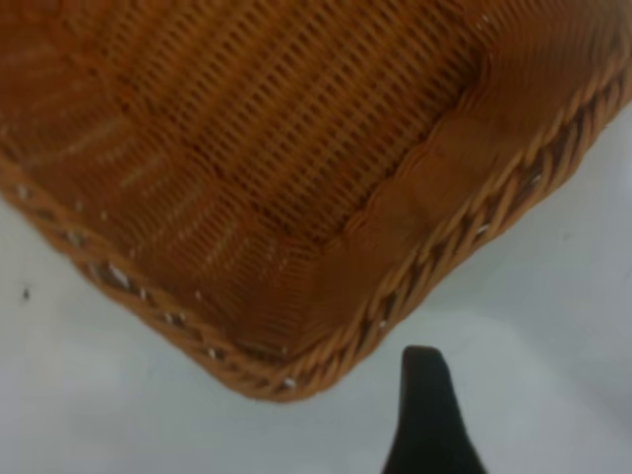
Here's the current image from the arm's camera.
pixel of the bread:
Not visible
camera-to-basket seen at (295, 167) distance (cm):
27.8
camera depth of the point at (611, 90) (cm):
18.3
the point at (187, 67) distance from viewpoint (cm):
27.7
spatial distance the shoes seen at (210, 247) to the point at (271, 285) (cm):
Not found
